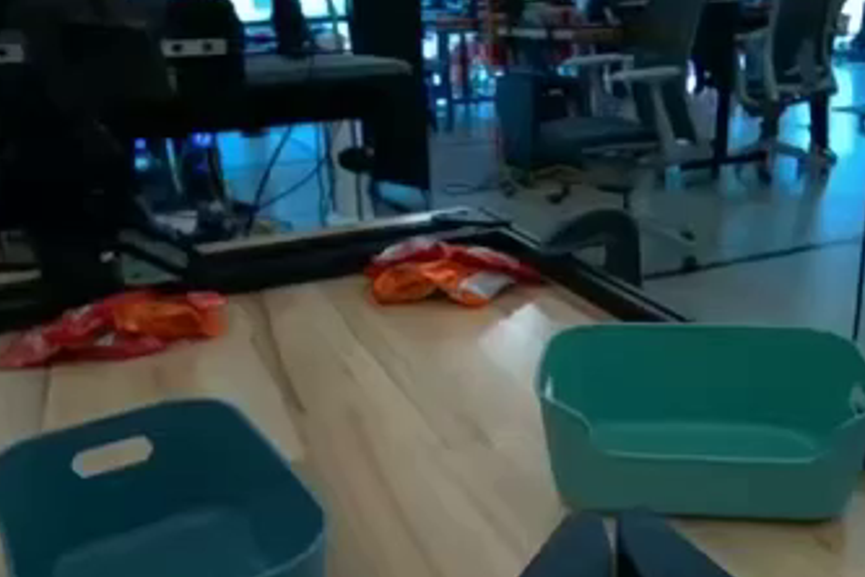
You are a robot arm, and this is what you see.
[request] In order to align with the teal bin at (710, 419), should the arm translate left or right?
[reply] right
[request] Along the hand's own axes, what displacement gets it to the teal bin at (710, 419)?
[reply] right 99 mm; down 113 mm; forward 331 mm
